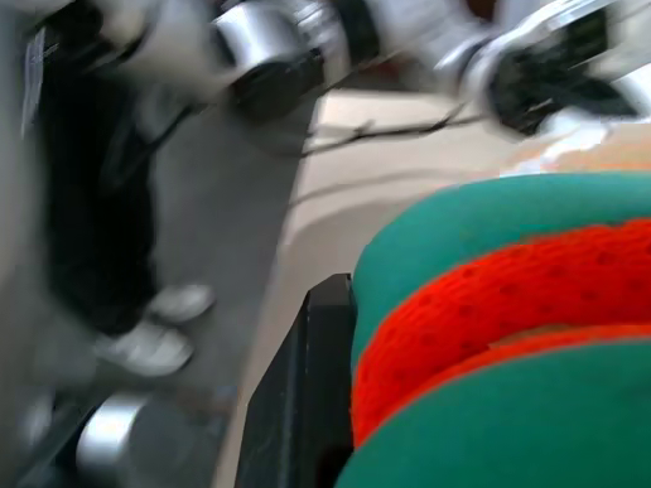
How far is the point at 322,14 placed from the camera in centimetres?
36.1

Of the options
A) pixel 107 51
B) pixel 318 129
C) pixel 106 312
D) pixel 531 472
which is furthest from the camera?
pixel 106 312

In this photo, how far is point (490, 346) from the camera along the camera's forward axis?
57 mm

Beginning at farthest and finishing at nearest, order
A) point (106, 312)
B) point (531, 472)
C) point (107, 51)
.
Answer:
point (106, 312)
point (107, 51)
point (531, 472)

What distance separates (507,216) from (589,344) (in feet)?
0.059

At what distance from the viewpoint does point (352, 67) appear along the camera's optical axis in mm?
379

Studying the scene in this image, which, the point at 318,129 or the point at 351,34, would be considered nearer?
the point at 351,34

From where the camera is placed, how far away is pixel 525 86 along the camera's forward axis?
31.9cm

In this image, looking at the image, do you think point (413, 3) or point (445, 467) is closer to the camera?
point (445, 467)

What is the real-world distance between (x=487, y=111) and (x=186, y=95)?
0.689 feet

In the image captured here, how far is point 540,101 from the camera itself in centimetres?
31.2

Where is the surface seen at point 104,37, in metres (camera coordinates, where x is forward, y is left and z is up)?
(0.280, 0.125, 0.117)

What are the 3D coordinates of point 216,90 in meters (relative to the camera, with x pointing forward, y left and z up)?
(0.345, 0.075, 0.107)

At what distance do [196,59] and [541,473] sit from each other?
328 millimetres

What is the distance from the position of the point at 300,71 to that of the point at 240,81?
1.70 inches

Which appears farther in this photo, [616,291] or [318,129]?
[318,129]

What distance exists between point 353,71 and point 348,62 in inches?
0.45

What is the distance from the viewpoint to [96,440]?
0.359 m

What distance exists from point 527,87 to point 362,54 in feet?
0.406

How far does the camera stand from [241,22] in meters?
0.340

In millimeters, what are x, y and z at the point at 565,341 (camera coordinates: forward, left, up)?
(54, -27, -11)

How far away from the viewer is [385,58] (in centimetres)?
38.9

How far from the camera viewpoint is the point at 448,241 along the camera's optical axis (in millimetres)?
63
